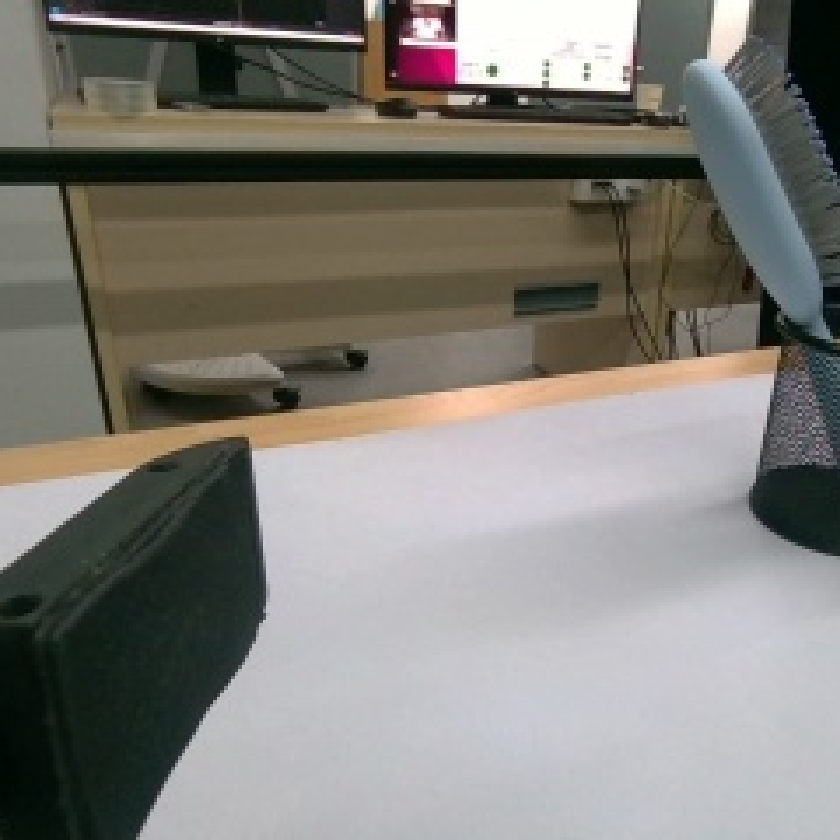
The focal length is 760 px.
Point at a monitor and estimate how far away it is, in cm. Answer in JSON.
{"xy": [509, 50], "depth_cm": 172.7}
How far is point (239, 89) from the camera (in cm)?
174.0
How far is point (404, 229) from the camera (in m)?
1.47
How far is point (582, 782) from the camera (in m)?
0.23
